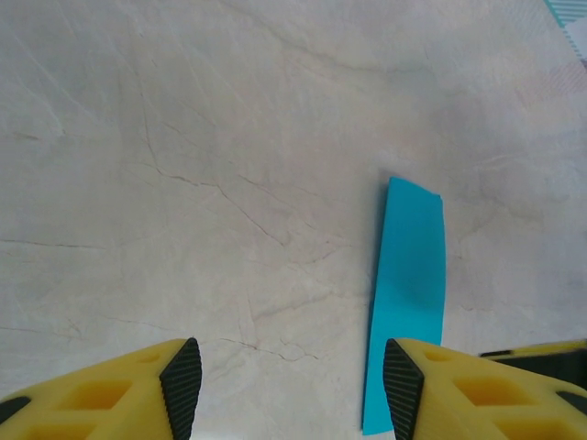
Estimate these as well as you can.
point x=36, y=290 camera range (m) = 0.164
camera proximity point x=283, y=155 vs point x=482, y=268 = point x=283, y=155
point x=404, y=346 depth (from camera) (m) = 0.081
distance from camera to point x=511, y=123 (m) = 0.433
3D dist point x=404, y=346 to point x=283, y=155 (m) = 0.182
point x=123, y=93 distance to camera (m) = 0.190
